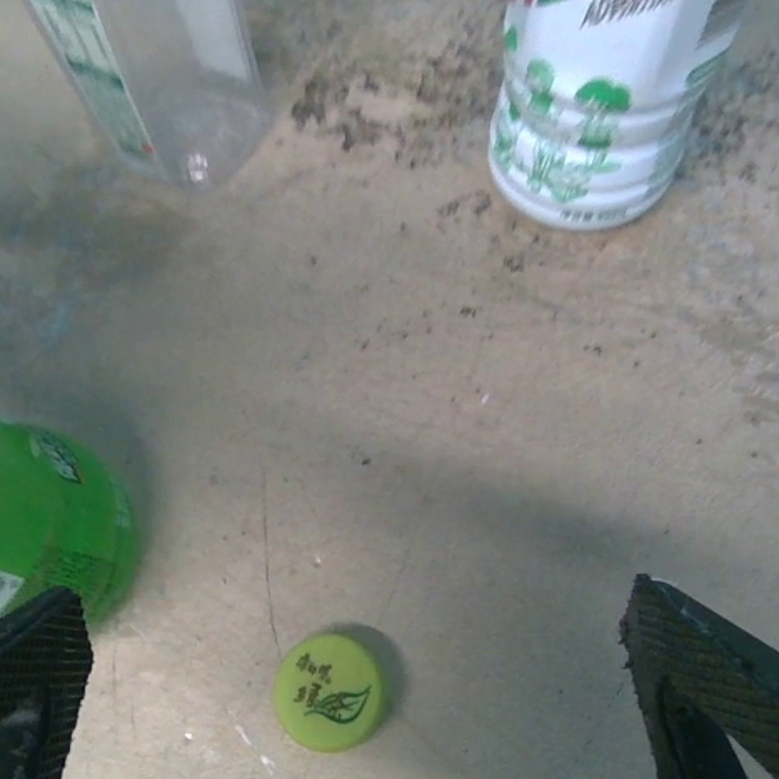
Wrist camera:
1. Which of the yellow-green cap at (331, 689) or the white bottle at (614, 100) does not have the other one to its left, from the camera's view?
the yellow-green cap
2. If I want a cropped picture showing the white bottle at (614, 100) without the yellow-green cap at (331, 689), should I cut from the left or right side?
left
